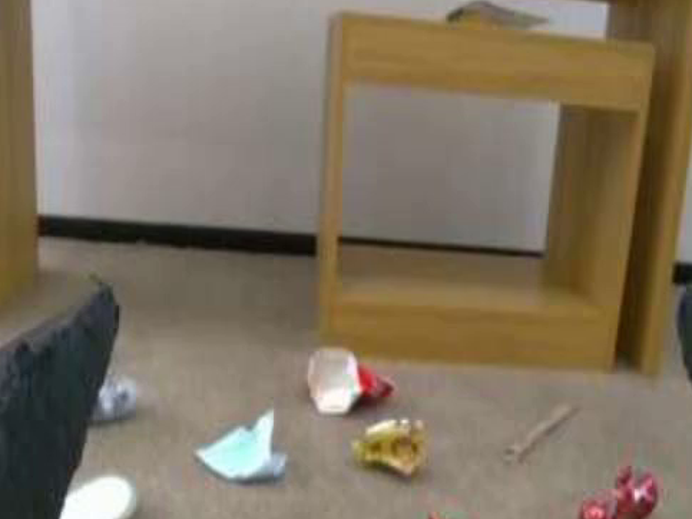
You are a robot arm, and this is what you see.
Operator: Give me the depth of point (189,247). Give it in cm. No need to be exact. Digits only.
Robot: 187
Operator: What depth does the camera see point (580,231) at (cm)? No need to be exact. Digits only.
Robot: 149
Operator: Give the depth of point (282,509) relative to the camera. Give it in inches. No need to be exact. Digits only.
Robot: 34
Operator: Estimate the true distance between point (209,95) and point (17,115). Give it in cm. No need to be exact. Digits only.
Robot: 51
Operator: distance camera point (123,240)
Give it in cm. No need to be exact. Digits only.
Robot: 186
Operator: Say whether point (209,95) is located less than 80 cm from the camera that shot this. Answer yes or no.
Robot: no
